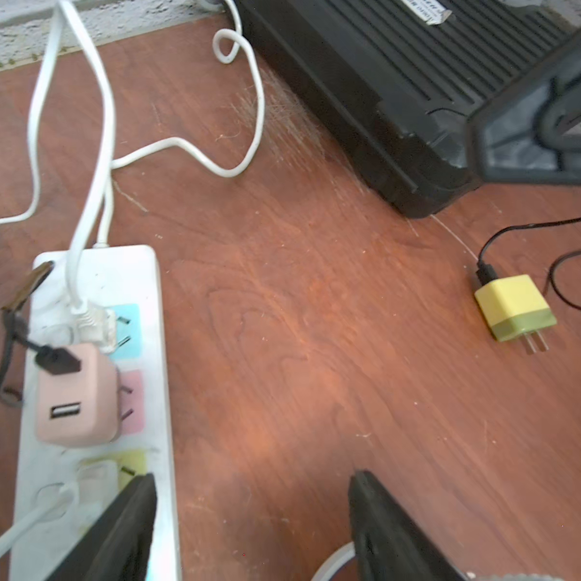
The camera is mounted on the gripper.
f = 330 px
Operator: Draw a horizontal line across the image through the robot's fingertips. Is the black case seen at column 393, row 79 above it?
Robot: Yes
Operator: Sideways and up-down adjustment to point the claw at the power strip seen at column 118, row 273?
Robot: Left: 0.093 meters; up: 0.002 meters
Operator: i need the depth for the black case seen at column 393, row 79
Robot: 0.272 meters
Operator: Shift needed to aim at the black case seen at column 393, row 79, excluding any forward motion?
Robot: Right: 0.115 meters; up: 0.116 meters
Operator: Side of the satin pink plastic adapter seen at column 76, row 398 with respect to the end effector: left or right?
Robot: Left
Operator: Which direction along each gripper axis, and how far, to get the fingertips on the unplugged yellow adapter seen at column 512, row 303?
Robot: Right: 0.207 meters; down: 0.037 meters; forward: 0.169 meters
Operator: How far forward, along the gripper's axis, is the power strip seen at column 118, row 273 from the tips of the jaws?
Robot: 0.139 meters
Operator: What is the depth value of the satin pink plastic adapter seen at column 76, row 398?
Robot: 0.148 meters
